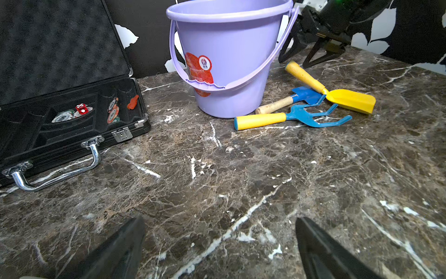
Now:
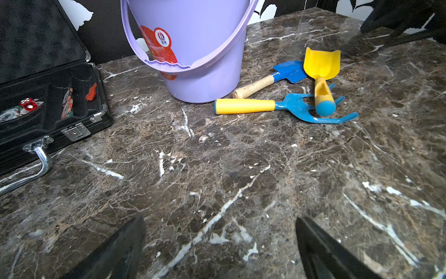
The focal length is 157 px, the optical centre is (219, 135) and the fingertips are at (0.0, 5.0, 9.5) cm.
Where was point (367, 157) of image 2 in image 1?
[384, 178]
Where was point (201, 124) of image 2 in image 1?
[227, 137]
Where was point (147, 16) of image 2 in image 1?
[194, 46]
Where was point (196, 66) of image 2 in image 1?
[230, 87]
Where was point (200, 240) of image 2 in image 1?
[229, 236]
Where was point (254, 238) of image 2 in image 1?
[278, 240]
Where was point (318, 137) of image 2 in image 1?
[336, 156]
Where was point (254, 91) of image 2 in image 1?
[274, 109]
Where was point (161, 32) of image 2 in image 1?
[204, 59]
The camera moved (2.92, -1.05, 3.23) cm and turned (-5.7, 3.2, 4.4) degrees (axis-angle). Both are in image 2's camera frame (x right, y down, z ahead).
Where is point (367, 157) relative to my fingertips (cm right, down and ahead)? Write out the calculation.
In image 1: (384, 178)
Lens distortion: small
Corrected for the turn = (384, 178) rotated by (5.7, -3.2, -4.4) degrees = (366, 148)
Shift in y = 148 - 157 = -9 px, too small to triangulate
Estimated depth ≈ 20.9 cm
Right of the camera ≈ 19.9 cm
Down from the camera ≈ 2.8 cm
Offset = (right, down, depth) - fingertips = (19.9, 2.8, 20.9) - (0.0, 5.0, 9.5) = (19.9, -2.2, 11.4) cm
Between the fingers? no
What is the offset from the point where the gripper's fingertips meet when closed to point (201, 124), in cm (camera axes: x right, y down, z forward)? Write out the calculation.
In image 1: (227, 137)
Lens distortion: small
Corrected for the turn = (227, 137) rotated by (5.7, -3.2, -4.4) degrees = (218, 121)
Shift in x = 218 - 201 = 17 px
Pixels from centre = 218 - 219 = -1 px
Depth = (focal length × move right - pixels from centre × move ahead) / shift = (157 × 2.92 - (-1) × 3.23) / 17 = (458.44 - (-3.23)) / 17 = 461.67 / 17 = 27.2 cm
Right of the camera ≈ -3.1 cm
Down from the camera ≈ -1.7 cm
Offset = (right, down, depth) - fingertips = (-3.1, -1.7, 27.2) - (0.0, 5.0, 9.5) = (-3.1, -6.7, 17.7) cm
Between the fingers? no
